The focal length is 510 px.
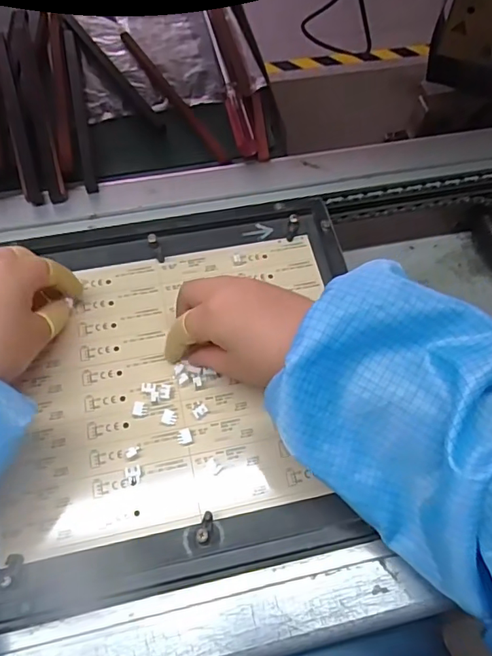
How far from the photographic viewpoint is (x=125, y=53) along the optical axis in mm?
512

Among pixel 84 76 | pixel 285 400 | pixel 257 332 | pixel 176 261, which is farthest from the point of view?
pixel 84 76

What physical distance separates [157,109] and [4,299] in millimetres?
267

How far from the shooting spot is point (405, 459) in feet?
0.95

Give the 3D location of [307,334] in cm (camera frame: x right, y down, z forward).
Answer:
(3.3, 0.3, 27.3)

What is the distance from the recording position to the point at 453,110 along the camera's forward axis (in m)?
0.58

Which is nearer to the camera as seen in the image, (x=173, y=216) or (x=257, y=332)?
(x=257, y=332)

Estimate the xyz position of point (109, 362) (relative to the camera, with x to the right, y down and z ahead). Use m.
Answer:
(-0.102, 0.026, 0.382)

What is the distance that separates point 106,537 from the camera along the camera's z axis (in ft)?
1.09

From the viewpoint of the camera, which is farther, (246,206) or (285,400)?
(246,206)

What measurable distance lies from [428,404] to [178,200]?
26.7 centimetres

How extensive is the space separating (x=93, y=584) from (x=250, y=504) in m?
0.11

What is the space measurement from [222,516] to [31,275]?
7.87 inches

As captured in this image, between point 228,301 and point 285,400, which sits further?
point 228,301

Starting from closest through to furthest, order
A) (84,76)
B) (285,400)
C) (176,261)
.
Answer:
(285,400), (176,261), (84,76)

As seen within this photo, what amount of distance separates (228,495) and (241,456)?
0.092 feet

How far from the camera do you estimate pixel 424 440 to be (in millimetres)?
281

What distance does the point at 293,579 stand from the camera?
12.58 inches

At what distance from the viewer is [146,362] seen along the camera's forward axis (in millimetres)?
383

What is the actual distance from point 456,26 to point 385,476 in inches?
18.91

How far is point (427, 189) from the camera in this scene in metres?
0.47

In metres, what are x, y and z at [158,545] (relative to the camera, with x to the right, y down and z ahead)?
(-0.057, 0.142, 0.332)

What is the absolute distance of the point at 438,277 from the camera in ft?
1.78
